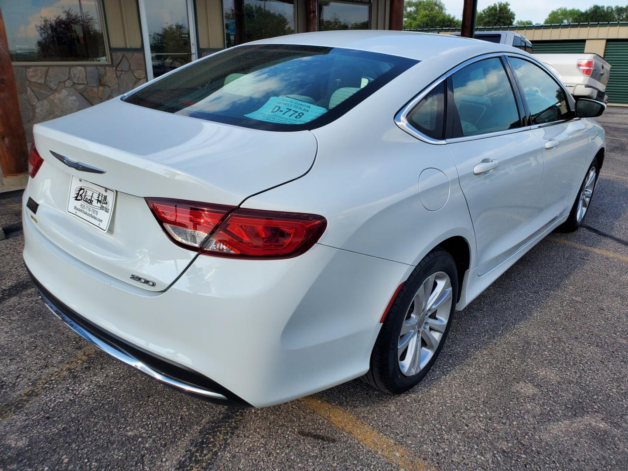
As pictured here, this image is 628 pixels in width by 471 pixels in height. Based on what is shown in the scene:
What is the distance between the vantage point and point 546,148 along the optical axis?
10.6ft

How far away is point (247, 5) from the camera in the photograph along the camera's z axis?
10.0 metres

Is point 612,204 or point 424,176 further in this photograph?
point 612,204

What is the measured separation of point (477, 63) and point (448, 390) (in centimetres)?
178

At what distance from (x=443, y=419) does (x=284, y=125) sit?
1.50 metres

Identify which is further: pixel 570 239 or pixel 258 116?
pixel 570 239

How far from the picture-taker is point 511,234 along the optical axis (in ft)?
9.82

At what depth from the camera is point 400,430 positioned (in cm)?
218

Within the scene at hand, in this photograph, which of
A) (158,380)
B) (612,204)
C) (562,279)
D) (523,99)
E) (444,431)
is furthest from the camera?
(612,204)

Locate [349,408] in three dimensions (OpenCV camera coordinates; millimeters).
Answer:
(167, 814, 2295)

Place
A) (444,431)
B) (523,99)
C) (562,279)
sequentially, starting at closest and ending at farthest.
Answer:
(444,431) < (523,99) < (562,279)

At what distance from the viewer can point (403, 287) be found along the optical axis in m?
2.02

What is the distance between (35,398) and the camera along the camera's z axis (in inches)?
89.5

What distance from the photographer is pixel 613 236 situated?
470cm

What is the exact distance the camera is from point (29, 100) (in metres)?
7.14

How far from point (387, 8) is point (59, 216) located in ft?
43.6

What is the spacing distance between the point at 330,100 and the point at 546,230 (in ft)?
7.75

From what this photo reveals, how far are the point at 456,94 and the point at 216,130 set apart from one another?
4.27ft

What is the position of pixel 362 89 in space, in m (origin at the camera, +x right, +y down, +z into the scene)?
(0.22, -0.66, 2.19)

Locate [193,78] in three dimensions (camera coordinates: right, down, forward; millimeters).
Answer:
(-649, -847, 2631)

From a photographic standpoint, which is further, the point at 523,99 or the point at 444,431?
the point at 523,99

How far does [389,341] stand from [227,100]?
130 centimetres

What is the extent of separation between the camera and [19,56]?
7.00m
